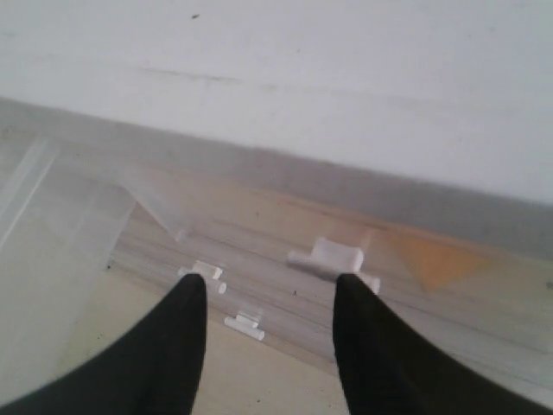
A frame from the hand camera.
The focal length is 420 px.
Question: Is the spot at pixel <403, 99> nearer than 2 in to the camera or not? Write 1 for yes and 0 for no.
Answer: 0

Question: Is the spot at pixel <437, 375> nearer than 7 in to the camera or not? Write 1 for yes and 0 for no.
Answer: 1

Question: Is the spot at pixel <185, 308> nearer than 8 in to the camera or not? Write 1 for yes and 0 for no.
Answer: 1

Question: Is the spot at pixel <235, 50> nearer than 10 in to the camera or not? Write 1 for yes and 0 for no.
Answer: 1

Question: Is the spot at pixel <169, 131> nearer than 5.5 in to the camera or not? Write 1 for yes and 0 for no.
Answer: 1

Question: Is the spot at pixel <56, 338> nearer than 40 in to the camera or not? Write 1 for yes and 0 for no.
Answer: 1

